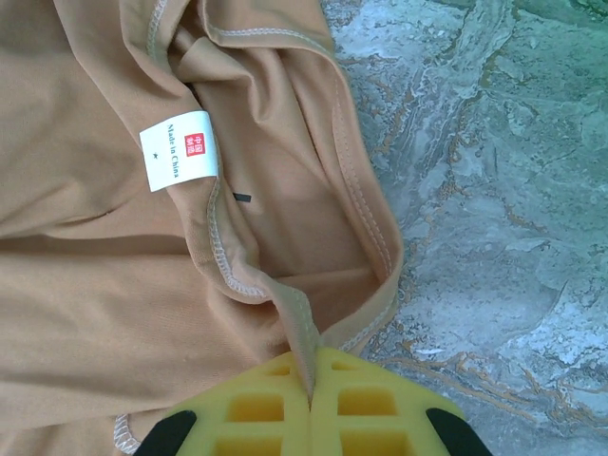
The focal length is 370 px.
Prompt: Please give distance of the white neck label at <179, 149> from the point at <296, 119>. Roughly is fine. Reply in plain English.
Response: Roughly 50 mm.

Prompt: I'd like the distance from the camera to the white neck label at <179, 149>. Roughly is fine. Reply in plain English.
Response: Somewhere near 145 mm.

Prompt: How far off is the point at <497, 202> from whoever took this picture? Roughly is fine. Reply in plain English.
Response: Depth: 153 mm.

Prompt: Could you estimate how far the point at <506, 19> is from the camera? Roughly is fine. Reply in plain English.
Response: Depth: 159 mm.

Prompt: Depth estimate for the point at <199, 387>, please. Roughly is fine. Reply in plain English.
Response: 150 mm.

